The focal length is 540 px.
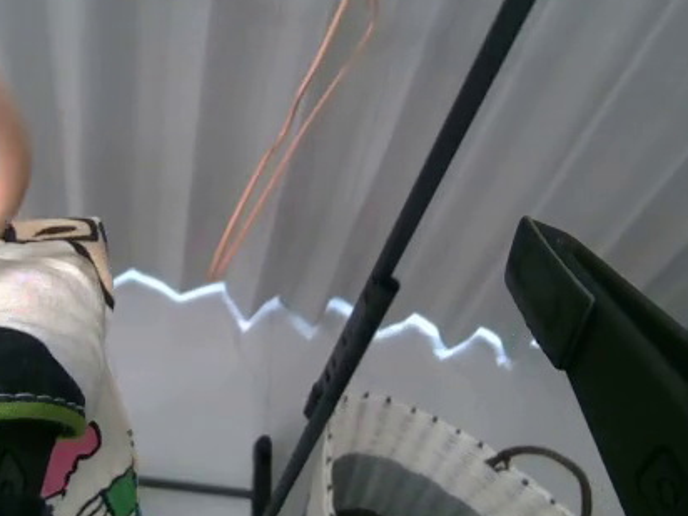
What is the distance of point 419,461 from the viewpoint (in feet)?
3.10

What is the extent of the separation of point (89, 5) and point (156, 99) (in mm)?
208

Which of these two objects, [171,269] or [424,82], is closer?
[424,82]

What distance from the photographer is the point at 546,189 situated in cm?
137.9

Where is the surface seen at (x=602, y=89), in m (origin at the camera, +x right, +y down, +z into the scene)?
(0.535, -0.356, 1.211)

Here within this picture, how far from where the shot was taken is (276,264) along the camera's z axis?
4.470 feet

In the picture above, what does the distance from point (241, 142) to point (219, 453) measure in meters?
0.68

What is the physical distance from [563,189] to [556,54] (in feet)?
1.19

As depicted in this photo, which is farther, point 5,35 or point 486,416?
point 486,416

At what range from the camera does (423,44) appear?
1046mm

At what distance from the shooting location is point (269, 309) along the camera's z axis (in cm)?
148.1

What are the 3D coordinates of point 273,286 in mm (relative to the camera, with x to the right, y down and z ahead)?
(-192, 74, 1420)

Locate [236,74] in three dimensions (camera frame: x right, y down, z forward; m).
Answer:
(-0.212, -0.359, 1.033)

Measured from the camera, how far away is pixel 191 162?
45.69 inches

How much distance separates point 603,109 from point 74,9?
110.0 centimetres

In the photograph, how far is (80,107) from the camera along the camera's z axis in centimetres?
104.8

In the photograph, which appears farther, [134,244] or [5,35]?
[134,244]

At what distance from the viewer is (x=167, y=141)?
1.12 metres

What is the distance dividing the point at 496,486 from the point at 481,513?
8.1 cm

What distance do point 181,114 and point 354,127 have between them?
1.185ft

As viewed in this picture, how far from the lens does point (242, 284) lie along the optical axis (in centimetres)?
139.8
